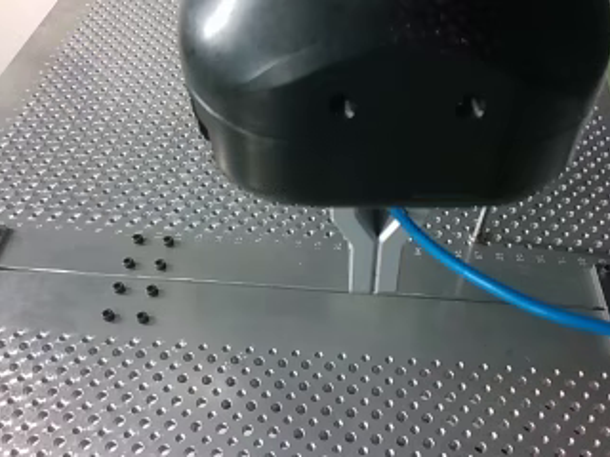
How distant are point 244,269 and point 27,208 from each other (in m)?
0.242

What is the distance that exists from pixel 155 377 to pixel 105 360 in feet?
0.154

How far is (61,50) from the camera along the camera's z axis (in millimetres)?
817

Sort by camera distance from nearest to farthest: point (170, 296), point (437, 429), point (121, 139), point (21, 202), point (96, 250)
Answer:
1. point (437, 429)
2. point (170, 296)
3. point (96, 250)
4. point (21, 202)
5. point (121, 139)

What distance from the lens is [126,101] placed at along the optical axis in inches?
29.07

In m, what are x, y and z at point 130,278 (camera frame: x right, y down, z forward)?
(-0.163, 0.047, 0.549)

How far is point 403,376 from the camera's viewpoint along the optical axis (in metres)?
0.476

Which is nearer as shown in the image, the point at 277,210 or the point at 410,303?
the point at 410,303

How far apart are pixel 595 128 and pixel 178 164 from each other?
49.9cm

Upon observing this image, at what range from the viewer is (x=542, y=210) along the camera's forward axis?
604 mm

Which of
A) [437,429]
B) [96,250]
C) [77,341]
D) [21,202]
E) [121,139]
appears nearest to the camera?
[437,429]

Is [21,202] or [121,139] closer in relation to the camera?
[21,202]

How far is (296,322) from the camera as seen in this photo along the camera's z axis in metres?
0.514

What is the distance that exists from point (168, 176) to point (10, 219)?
16.2 cm

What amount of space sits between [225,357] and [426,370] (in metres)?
0.170

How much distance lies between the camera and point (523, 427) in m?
0.445

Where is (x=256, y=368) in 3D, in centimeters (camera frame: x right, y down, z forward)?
(-4.1, 11.7, 48.4)

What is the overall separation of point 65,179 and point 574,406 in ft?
1.796

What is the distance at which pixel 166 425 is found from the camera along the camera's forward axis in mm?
456

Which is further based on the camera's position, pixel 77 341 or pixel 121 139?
pixel 121 139

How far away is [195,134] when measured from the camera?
0.694 metres

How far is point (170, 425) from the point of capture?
1.501ft

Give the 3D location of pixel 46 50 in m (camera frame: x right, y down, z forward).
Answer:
(-0.351, -0.242, 0.817)
